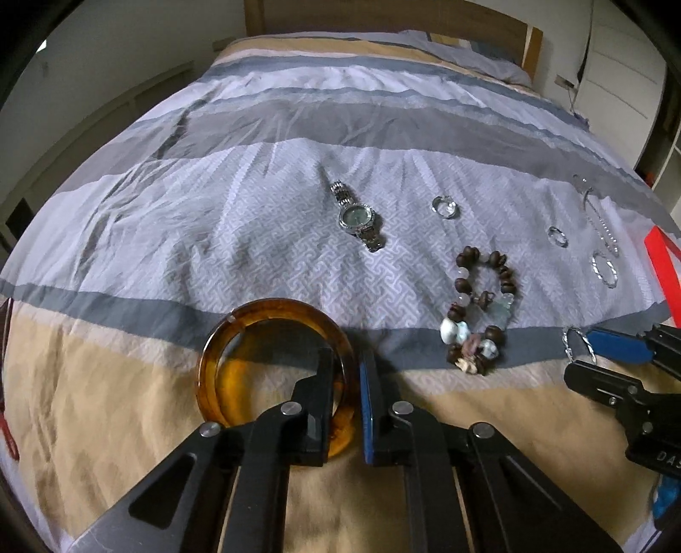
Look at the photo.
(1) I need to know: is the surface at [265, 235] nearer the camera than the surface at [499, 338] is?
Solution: No.
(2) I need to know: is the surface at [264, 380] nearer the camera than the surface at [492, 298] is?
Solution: Yes.
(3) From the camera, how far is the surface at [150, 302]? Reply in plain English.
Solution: About 126 mm.
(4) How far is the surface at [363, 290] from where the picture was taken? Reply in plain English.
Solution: Roughly 138 mm.
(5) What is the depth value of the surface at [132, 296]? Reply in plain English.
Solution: It's roughly 127 mm from the lens.
